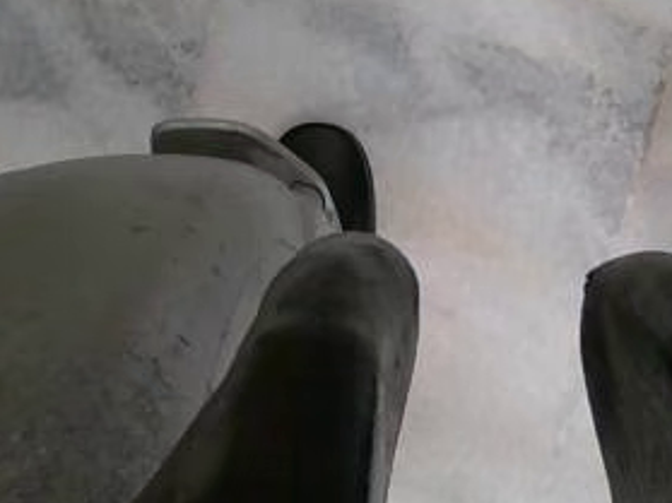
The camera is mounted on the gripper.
**Question:** the point at (119, 391) or the point at (533, 299) nearer to camera
[A] the point at (533, 299)
[B] the point at (119, 391)
**Answer:** B

**Question:** Report the point-to-point distance between the point at (456, 381) and the point at (533, 299).
[A] 11 centimetres
[B] 7 centimetres
**Answer:** B

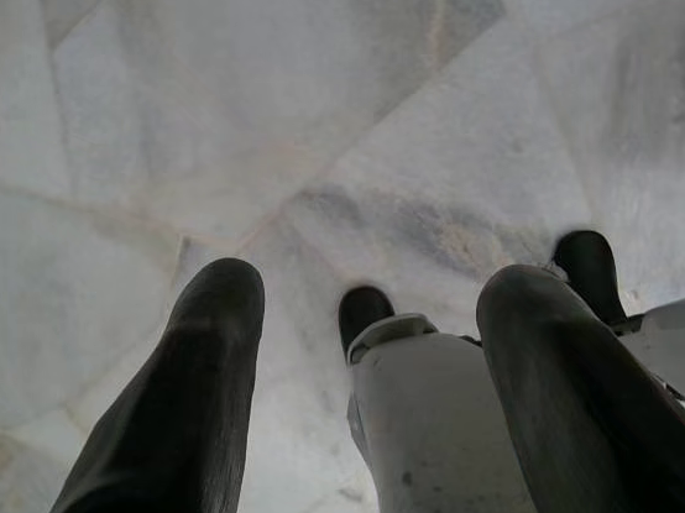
**Question:** Report the point-to-point distance between the point at (22, 310) and the point at (313, 507).
[A] 45 centimetres
[B] 21 centimetres
**Answer:** A

